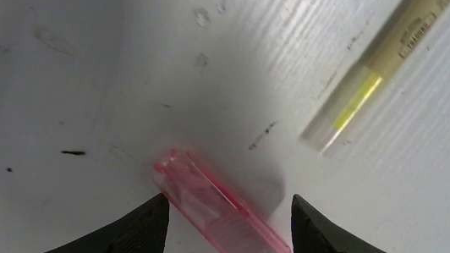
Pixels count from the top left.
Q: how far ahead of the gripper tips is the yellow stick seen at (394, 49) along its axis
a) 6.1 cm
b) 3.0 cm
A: b) 3.0 cm
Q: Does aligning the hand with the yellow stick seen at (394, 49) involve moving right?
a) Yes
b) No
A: a) Yes
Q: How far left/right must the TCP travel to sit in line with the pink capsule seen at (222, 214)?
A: Left 0.2 cm.
